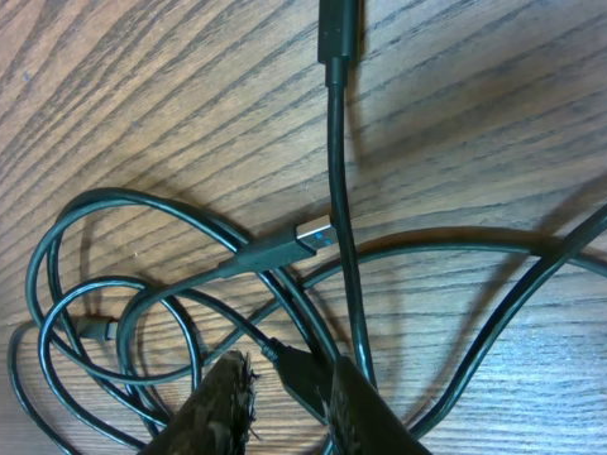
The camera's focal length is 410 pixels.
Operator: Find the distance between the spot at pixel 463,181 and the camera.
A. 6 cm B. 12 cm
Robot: B.
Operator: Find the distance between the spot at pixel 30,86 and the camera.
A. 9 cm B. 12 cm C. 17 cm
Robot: C.
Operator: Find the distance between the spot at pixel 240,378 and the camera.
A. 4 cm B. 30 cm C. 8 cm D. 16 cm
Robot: C.
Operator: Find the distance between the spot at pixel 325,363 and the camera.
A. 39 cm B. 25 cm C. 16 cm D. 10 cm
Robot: C.
